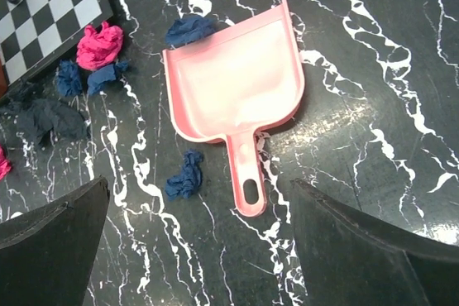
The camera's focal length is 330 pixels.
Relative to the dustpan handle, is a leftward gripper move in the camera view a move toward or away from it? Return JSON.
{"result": "away from"}
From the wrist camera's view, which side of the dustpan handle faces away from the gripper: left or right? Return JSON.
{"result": "right"}
